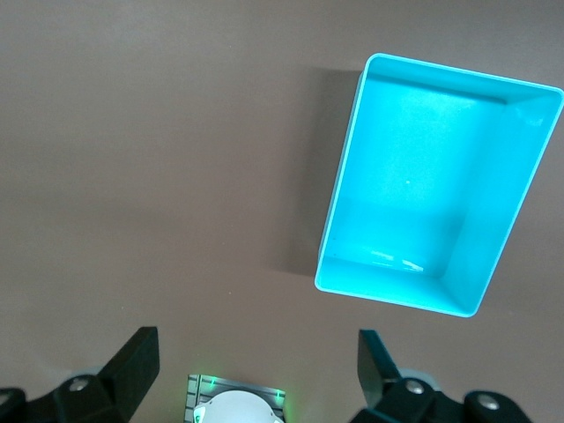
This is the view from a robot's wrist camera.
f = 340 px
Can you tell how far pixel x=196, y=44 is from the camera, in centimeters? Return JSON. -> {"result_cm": 49.7}
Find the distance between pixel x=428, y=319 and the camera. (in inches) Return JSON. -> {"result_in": 24.2}
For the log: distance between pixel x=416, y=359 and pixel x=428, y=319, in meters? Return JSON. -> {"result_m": 0.090}
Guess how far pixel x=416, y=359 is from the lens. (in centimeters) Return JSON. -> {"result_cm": 64.3}
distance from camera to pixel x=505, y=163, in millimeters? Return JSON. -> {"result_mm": 476}
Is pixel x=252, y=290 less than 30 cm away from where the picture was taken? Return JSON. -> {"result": false}
